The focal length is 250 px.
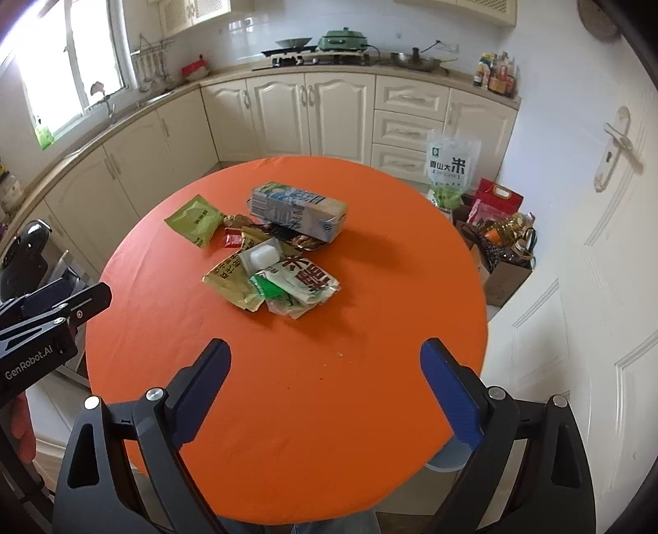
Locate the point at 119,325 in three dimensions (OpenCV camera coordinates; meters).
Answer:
(-0.260, 0.071, 0.241)

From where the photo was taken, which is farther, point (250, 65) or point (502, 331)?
point (250, 65)

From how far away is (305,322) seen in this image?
9.65 inches

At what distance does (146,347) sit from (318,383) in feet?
0.646

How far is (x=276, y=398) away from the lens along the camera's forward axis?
0.198 m

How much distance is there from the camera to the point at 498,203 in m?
0.955

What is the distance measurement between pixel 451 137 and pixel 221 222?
1.325 metres

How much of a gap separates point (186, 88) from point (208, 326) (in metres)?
1.789

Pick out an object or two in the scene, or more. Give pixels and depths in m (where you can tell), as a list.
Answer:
- round orange table (391, 287): 0.265 m
- white door (608, 246)
- rice bag (450, 164): 1.192 m
- blue-white milk carton (296, 209): 0.292 m
- white plastic tub (263, 255): 0.263 m
- white-green noodle wrapper (304, 283): 0.252 m

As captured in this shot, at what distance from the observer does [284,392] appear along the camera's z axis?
202 mm

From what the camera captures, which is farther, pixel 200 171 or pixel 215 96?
pixel 200 171

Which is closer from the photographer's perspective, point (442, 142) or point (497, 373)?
point (497, 373)

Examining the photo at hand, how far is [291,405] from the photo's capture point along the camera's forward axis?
19.4 centimetres

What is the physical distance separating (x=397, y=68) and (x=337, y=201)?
4.446ft

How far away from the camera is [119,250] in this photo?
1.080 feet

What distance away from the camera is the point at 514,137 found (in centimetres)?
93.2

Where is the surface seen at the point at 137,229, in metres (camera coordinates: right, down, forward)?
(-0.331, -0.072, 0.361)

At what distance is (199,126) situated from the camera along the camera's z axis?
146.6 centimetres
